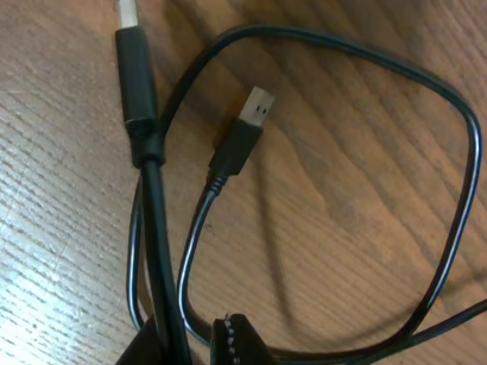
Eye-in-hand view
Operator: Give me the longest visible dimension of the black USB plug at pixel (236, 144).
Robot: Best guess, 3.8 centimetres.
